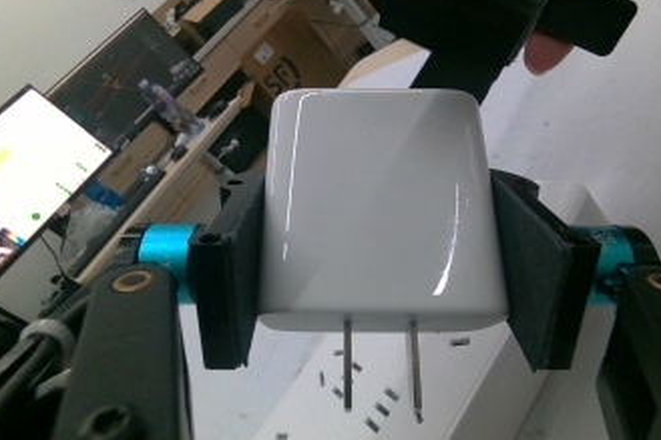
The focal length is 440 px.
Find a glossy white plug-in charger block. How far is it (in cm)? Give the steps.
Pixel: (380, 258)
Edge pixels: (266, 210), (493, 210)
Size in the image = 493 − 266 = 227 px
Physical size ≈ 4.2 cm
Distance from the camera = focal length × physical size / size in the image = 440 × 4.2 / 227 = 8.1 cm
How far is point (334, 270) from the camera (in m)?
0.075
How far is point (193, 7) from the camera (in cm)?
285.0
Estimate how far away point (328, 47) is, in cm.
281.8
